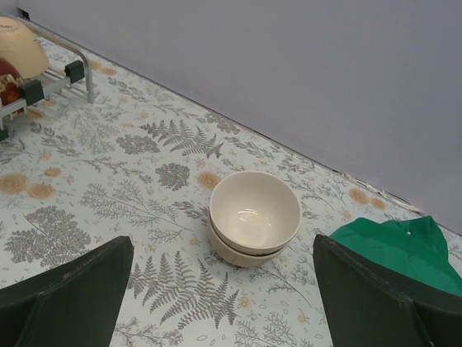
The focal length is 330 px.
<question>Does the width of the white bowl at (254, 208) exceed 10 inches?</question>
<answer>Nope</answer>
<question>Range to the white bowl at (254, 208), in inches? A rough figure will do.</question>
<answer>Around 18 inches</answer>
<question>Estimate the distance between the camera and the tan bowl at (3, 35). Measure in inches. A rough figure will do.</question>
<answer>Around 19 inches</answer>
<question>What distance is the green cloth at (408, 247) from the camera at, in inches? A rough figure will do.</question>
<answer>Around 18 inches</answer>
